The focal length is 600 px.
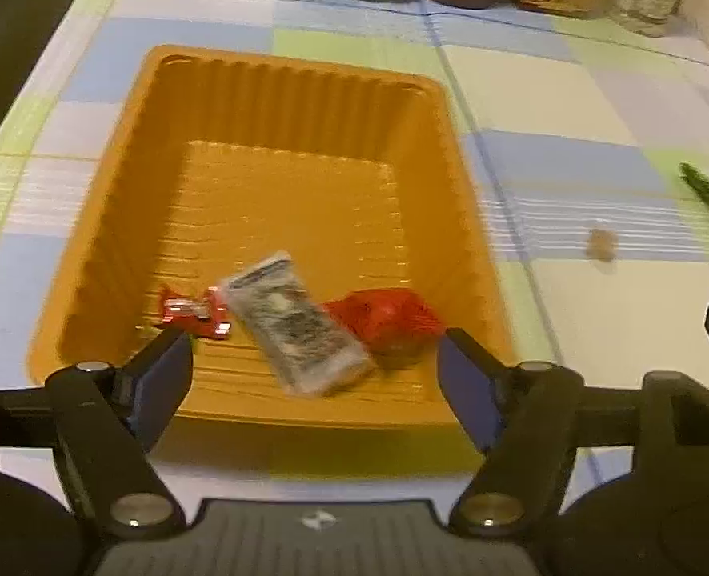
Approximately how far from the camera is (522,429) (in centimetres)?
8.3

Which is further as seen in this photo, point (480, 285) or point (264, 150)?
point (264, 150)

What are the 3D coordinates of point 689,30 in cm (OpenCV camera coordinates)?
(52.7, -37.2, 75.4)

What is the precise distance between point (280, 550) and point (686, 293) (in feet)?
1.431

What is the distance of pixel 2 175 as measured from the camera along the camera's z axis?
365mm

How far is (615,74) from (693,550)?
2.206 ft

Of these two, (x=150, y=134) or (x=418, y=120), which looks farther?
(x=418, y=120)

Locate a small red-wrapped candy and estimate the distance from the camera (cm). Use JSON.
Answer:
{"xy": [194, 310], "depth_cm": 31.4}

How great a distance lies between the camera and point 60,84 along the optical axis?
17.21 inches

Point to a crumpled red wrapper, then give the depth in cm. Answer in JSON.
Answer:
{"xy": [389, 316], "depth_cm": 30.5}

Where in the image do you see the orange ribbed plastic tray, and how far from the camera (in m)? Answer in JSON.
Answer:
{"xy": [300, 134], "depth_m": 0.425}

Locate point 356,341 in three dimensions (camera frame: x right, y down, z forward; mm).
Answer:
(1, 28, 312)

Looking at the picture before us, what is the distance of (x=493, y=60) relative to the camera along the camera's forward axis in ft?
1.912

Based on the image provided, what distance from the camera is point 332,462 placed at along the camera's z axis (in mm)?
293

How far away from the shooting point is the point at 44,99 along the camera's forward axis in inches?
16.63

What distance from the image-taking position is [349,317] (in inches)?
12.63

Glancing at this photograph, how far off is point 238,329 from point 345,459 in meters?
0.095

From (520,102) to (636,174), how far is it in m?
0.132

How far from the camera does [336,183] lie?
16.64 inches

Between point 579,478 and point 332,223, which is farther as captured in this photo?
point 332,223

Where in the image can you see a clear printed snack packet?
(294, 318)
